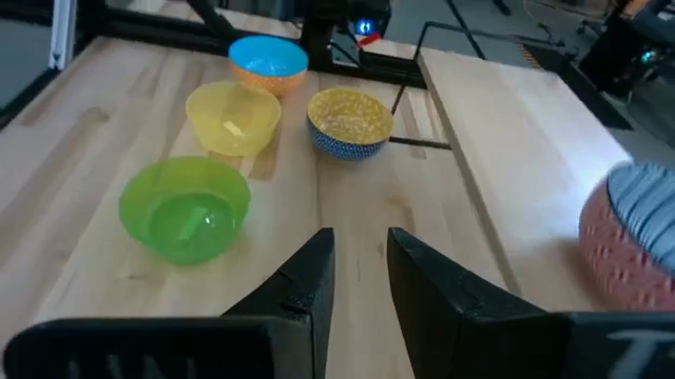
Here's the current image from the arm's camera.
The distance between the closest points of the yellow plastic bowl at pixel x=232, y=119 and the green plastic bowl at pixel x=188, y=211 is 5.7 centimetres.
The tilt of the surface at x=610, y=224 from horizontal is 75 degrees.
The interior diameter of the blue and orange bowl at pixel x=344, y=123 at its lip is 11.8 centimetres.
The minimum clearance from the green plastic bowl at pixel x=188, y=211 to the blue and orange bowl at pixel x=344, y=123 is 10.9 centimetres.
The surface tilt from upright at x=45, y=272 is 90 degrees.
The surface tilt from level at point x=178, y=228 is 0 degrees.
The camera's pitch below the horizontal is 47 degrees.
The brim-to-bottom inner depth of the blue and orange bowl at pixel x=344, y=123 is 4.8 centimetres.
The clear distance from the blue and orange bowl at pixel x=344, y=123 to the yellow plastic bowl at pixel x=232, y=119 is 3.6 centimetres.
